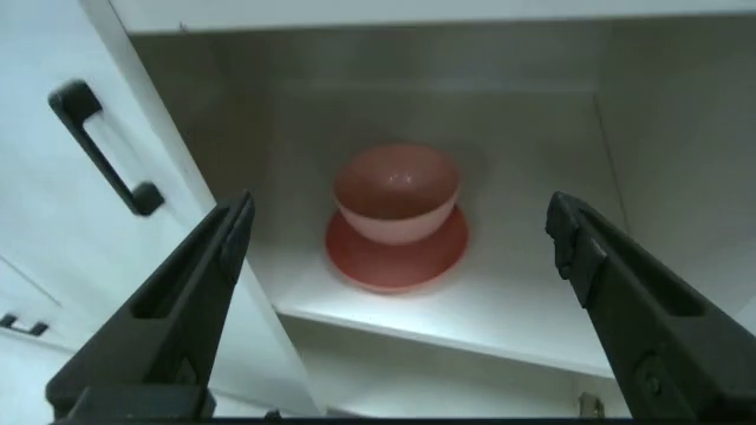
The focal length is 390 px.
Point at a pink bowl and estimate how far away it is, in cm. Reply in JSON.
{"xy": [397, 188], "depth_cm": 47.9}
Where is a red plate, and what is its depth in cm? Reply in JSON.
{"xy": [399, 255], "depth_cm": 41.5}
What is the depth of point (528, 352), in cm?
34.3
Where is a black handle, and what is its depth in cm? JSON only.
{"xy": [82, 105], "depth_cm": 23.1}
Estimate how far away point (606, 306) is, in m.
0.093
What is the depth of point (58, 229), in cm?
36.4
